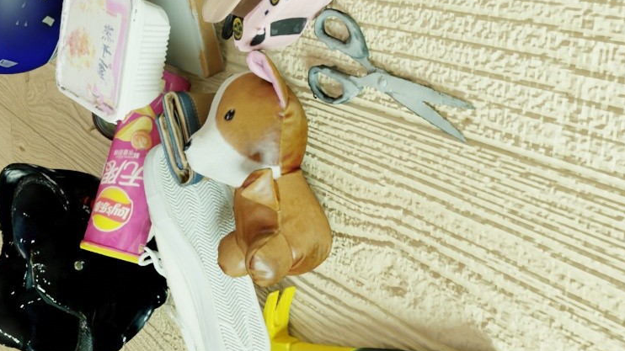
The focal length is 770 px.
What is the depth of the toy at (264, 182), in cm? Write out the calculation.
Edge pixels: (248, 53), (314, 269)
Actual size ~ 20.3 cm
Size in the image = sqrt((314 - 248)**2 + (269 - 53)**2) = 226 px
Depth = focal length * actual size / size in the image = 770 * 20.3 / 226 = 69.2 cm
